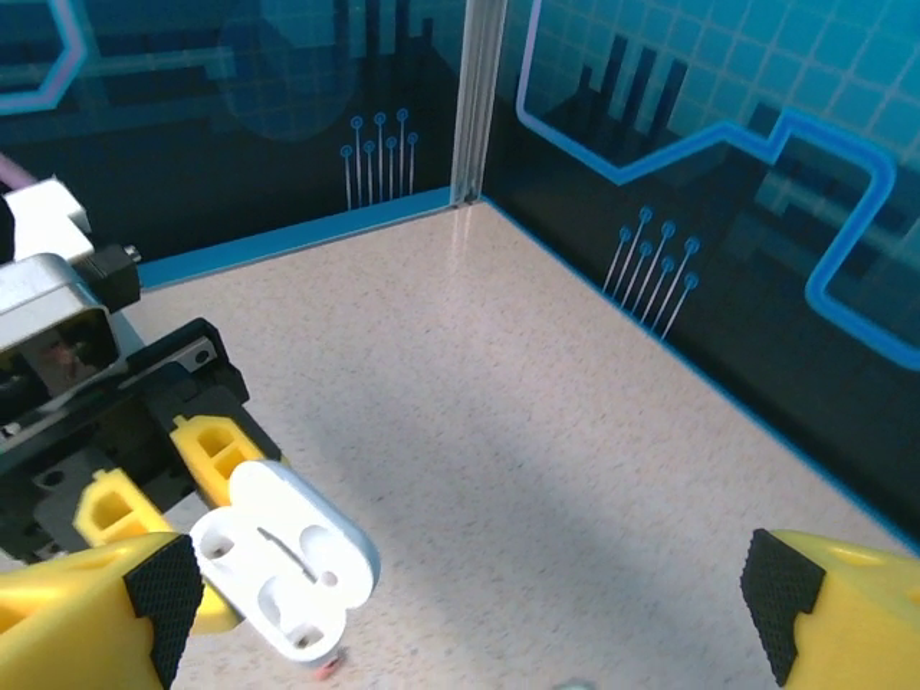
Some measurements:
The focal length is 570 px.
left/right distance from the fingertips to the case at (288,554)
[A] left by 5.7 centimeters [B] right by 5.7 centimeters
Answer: A
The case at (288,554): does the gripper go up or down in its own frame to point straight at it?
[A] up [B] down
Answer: B
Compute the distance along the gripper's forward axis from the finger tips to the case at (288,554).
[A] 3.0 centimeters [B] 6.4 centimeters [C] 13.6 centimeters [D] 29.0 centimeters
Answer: B
